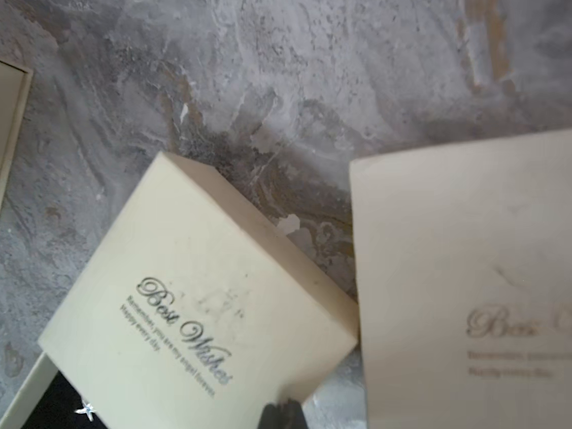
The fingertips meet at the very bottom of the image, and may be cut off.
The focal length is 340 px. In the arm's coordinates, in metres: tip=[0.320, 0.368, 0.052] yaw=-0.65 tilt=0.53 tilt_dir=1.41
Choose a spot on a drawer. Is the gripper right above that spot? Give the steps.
Drawer: at (9, 424)
Going straight down, the gripper lands at: (312, 371)
Error right in the picture ≈ -0.140 m
Error up in the picture ≈ -0.035 m
Picture right, in the arm's axes = (cos(yaw), sin(yaw)) = (cos(-0.65), sin(-0.65)) = (0.796, -0.605)
Picture up, in the arm's axes = (-sin(yaw), cos(yaw)) = (0.605, 0.796)
Move = error right × picture right + error up × picture up = -0.140 × (0.796, -0.605) + (-0.035) × (0.605, 0.796) = (-0.133, 0.057) m
Target = tip + move = (0.320, 0.368) + (-0.133, 0.057) = (0.187, 0.425) m
Length of the move = √((-0.133)² + 0.057²) = 0.145 m
Lined up (within 0.02 m)? 0.145 ≥ 0.02, so no
